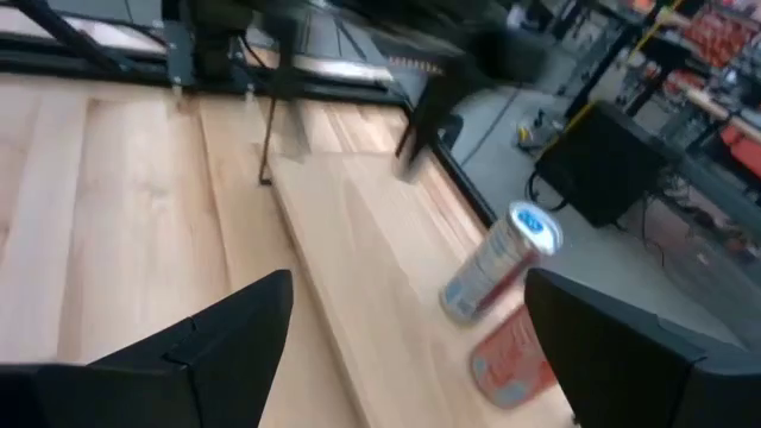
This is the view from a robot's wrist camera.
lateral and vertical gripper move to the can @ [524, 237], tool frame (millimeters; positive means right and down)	(110, 72)
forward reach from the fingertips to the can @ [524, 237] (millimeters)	196
